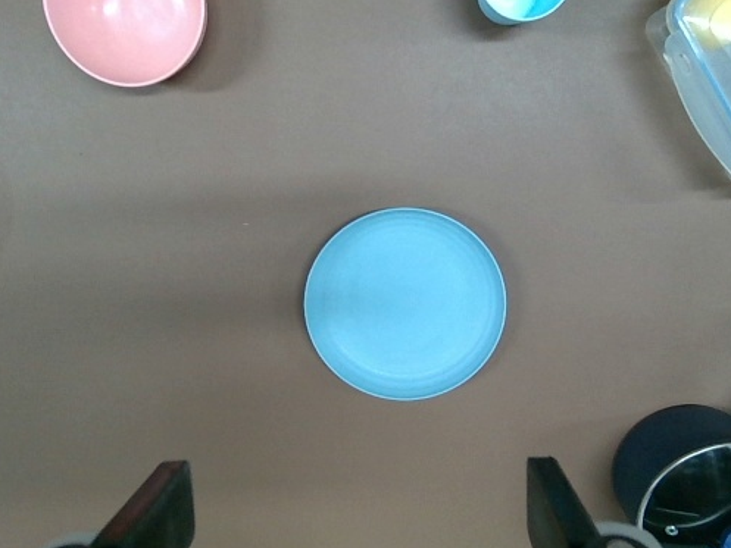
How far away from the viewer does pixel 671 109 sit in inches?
20.59

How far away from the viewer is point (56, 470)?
66.6cm

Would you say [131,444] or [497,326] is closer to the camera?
[497,326]

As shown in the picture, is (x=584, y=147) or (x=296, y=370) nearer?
(x=584, y=147)

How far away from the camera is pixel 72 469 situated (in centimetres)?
66.5

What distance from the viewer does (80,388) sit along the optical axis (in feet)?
2.10

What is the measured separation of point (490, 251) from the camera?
568 mm

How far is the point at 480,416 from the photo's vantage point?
61.6 centimetres

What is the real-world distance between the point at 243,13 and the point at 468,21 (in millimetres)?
210

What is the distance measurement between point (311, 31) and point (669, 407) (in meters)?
0.54

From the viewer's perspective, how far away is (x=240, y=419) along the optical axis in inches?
25.00

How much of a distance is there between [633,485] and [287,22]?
0.57 metres

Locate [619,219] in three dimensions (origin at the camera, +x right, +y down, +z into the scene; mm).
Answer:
(254, -54, 552)

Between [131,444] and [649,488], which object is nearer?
[649,488]

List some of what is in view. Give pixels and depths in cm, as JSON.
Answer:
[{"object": "light blue plate", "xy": [406, 303], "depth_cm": 58.7}]

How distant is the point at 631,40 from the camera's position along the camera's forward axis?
0.51 metres

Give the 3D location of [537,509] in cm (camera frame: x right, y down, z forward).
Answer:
(4.1, 5.6, 13.5)

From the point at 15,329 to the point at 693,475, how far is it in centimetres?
70.7
